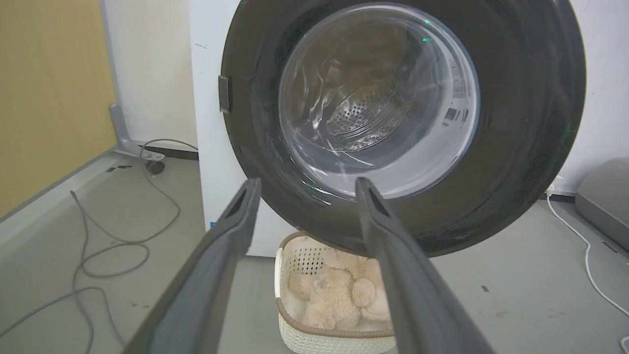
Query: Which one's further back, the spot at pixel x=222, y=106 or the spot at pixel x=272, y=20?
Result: The spot at pixel x=222, y=106
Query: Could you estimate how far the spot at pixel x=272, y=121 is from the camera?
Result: About 45.5 cm
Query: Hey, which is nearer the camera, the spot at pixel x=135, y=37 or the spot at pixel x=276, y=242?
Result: The spot at pixel x=276, y=242
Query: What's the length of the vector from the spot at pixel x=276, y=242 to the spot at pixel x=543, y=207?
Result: About 137.2 cm
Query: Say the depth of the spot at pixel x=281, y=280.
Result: About 51.6 cm
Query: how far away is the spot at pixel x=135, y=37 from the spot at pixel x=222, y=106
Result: About 76.9 cm
